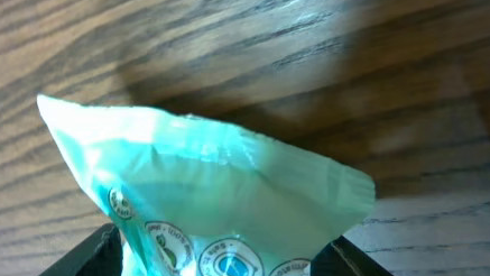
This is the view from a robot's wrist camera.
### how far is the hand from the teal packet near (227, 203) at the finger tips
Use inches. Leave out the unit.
0.6

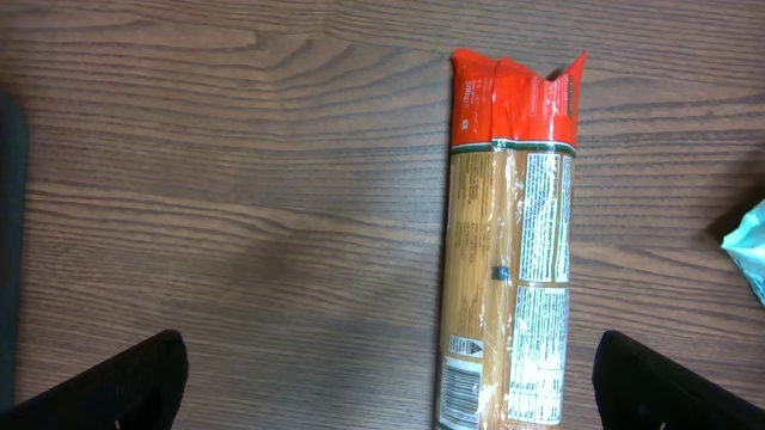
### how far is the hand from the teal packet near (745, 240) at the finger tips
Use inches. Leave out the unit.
11.5

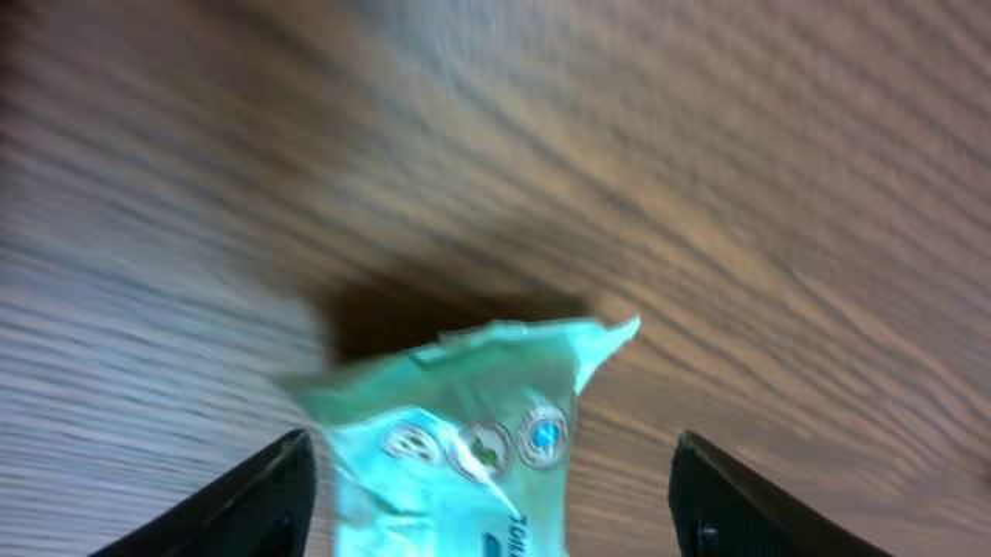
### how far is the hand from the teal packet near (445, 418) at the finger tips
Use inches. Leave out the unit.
0.5

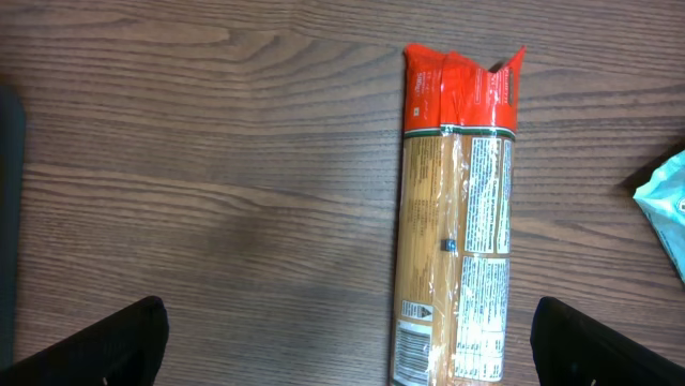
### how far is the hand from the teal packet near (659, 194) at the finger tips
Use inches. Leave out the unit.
11.5

